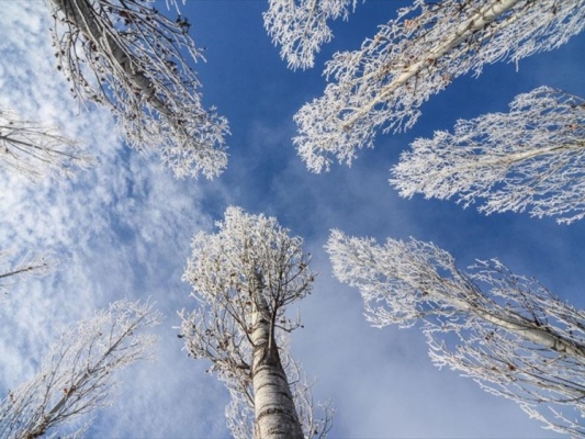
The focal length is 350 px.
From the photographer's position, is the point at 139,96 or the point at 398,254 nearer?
the point at 139,96

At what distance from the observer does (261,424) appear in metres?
3.26

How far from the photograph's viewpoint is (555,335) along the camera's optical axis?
5483 mm

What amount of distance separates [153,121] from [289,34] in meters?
2.39

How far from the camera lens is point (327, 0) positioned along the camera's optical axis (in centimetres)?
473

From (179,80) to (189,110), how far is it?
0.73m

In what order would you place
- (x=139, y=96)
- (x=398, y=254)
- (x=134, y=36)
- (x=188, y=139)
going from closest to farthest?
(x=134, y=36) → (x=139, y=96) → (x=188, y=139) → (x=398, y=254)

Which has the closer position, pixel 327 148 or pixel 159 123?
pixel 159 123

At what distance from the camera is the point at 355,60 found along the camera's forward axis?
5160mm

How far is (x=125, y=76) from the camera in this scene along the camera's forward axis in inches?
130

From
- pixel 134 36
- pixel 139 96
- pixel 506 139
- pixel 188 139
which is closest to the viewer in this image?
pixel 134 36

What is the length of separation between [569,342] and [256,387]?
471 centimetres

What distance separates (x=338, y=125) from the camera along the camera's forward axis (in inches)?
238

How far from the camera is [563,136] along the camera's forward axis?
17.7ft

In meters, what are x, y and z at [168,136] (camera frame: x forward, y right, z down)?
(4.48, -1.63, -1.08)

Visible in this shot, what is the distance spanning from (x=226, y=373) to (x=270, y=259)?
6.00 ft

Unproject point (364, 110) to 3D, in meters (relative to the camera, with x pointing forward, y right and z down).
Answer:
(5.65, 1.16, -1.75)

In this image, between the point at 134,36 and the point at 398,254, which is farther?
the point at 398,254

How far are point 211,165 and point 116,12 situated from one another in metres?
2.33

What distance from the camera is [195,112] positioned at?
417 centimetres

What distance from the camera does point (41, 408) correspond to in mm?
6535

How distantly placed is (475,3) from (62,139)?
580cm

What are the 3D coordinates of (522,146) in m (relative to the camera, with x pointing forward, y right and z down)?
(5.86, 3.75, -1.19)
